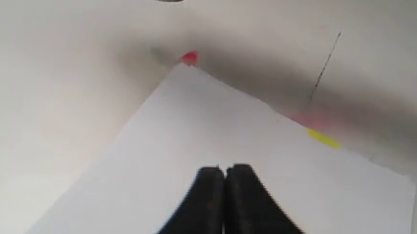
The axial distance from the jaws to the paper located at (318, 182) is 23.0 centimetres.
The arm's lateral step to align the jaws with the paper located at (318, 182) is 7.7 centimetres right.
